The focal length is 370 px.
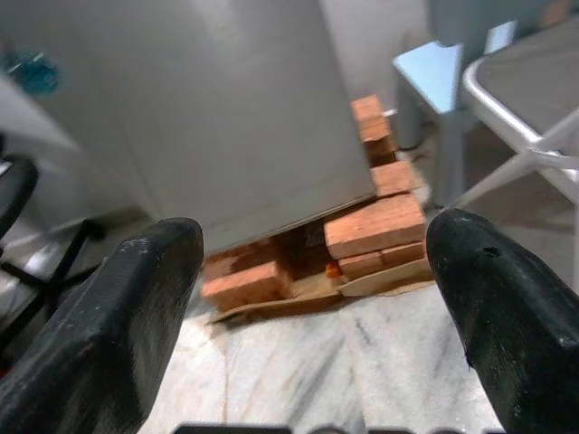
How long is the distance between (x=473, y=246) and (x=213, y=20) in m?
0.491

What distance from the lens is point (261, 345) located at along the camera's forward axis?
3.033ft

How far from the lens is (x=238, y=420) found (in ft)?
2.751

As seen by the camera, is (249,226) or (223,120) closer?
(223,120)

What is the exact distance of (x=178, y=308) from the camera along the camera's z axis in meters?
0.087

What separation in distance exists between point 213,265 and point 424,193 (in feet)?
1.971

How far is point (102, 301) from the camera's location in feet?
0.199

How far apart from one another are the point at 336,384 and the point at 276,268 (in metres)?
0.289

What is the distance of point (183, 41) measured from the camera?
0.482 meters

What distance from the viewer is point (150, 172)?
0.628m

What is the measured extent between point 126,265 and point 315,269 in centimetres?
93.5

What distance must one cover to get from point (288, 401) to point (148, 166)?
58.8cm

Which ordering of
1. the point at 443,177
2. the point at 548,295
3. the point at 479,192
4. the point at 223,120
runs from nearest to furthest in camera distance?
the point at 548,295, the point at 223,120, the point at 479,192, the point at 443,177

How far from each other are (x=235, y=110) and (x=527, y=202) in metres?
0.737

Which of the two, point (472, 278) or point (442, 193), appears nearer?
point (472, 278)

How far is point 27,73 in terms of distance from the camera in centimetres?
47.6

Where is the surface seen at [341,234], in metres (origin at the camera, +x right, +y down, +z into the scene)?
(0.109, 0.035, 0.803)

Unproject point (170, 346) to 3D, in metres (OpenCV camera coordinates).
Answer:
(-0.028, 0.029, 0.083)

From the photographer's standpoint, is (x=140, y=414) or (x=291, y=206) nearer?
(x=140, y=414)

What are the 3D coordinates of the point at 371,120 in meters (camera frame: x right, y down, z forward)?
(0.207, -0.255, 0.952)

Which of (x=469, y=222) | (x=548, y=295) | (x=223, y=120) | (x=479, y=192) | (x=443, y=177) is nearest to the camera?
(x=548, y=295)

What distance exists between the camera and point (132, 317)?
0.061 m

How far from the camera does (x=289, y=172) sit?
0.687 metres
